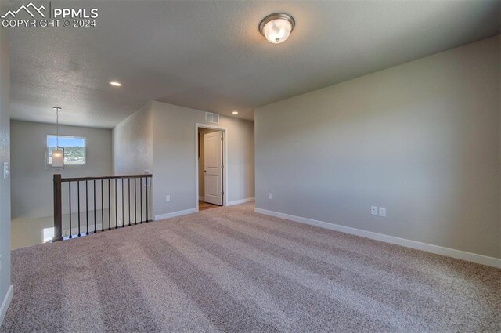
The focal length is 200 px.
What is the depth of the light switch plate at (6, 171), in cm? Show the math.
Opposite edges: (6, 162), (6, 178)
True size ~ 13.0 cm
Apparent size = 178 - 162 = 16 px
Depth = focal length * true size / apparent size = 200 * 13.0 / 16 = 162.5 cm
